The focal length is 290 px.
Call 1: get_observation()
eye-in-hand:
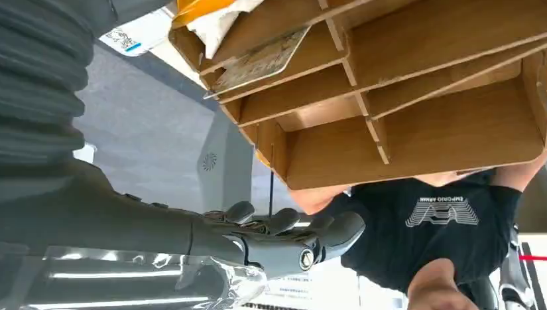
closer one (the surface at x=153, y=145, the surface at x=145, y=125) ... surface at x=145, y=125
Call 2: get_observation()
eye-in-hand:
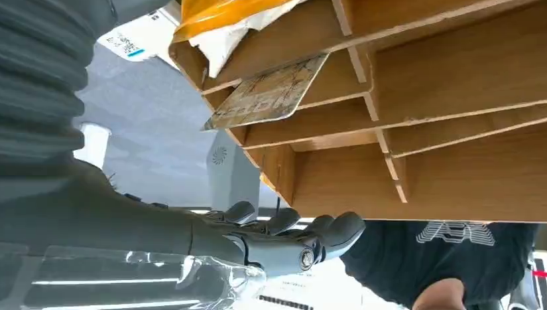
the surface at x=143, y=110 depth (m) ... 2.3
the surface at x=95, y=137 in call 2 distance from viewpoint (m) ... 2.7
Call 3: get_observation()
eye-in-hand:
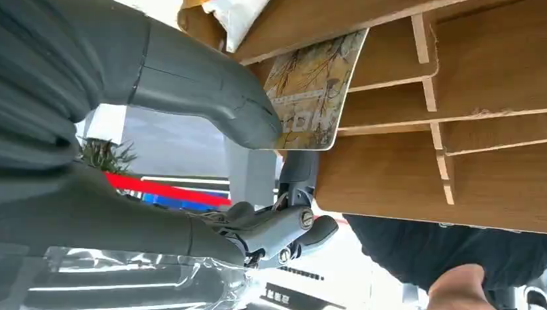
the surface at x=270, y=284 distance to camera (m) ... 6.2
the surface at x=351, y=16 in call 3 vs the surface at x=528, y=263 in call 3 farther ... surface at x=528, y=263 in call 3
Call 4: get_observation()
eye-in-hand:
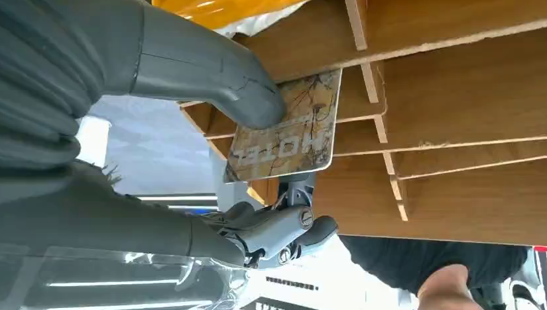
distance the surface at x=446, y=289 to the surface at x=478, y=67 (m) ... 0.7
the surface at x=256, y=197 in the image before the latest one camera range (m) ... 1.3
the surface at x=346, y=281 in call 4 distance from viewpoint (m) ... 5.3
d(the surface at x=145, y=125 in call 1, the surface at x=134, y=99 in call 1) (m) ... 0.4
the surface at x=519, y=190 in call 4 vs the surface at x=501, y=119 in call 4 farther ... surface at x=519, y=190 in call 4
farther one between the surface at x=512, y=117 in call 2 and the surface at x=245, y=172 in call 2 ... surface at x=245, y=172 in call 2
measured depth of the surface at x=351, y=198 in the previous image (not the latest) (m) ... 0.2
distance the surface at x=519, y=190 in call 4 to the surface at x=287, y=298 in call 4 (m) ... 6.3
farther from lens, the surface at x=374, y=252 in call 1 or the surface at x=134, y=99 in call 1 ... surface at x=134, y=99 in call 1
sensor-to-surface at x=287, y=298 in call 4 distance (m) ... 5.8
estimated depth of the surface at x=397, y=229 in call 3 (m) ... 0.7
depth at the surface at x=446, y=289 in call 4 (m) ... 0.7
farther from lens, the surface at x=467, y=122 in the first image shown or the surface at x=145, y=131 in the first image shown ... surface at x=145, y=131 in the first image shown
